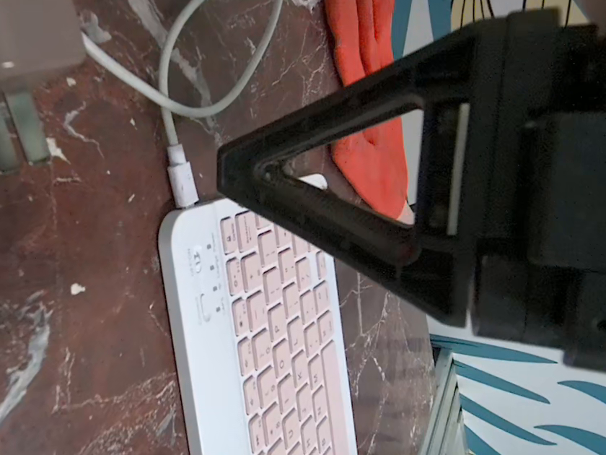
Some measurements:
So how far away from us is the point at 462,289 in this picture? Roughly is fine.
13 centimeters.
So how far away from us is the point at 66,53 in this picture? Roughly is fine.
9 centimeters.
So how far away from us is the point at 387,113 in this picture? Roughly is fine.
14 centimeters.
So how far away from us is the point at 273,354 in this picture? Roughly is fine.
24 centimeters.
